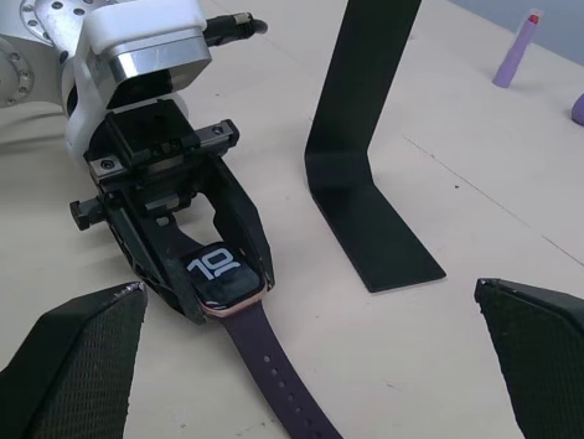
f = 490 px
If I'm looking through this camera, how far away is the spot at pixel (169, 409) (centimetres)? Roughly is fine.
I'd estimate 20 cm.

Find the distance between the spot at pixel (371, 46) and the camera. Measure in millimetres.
Roughly 295 mm.

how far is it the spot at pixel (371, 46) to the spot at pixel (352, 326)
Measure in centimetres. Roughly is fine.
Estimated: 17 cm.

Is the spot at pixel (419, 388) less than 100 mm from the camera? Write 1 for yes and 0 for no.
0

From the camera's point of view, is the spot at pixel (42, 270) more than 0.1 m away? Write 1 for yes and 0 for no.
1

